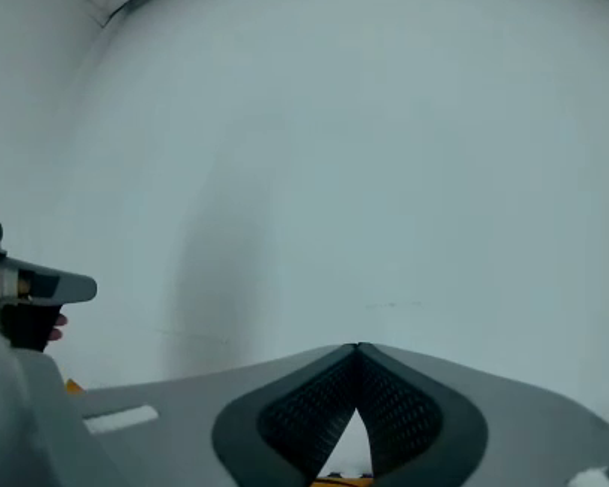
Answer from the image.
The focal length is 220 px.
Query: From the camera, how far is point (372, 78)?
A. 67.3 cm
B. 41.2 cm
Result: B
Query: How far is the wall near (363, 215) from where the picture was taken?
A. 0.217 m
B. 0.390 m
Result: B
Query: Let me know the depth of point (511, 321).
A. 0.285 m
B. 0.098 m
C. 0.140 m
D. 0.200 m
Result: A
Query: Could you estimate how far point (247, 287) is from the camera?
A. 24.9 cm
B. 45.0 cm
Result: B
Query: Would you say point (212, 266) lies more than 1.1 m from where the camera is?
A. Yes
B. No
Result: B
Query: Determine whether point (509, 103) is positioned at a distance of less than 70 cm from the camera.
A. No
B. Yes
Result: B
